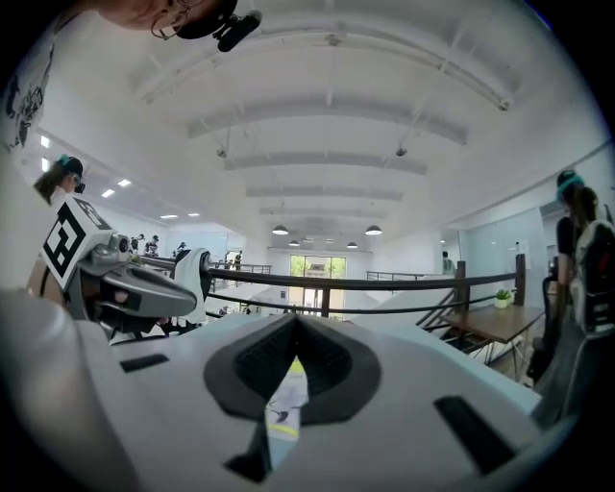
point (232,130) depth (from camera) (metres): 2.28
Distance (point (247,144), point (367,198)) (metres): 3.95
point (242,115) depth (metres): 1.95
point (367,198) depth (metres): 4.59
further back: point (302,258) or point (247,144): point (302,258)
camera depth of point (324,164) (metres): 3.40
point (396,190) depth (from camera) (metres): 4.21
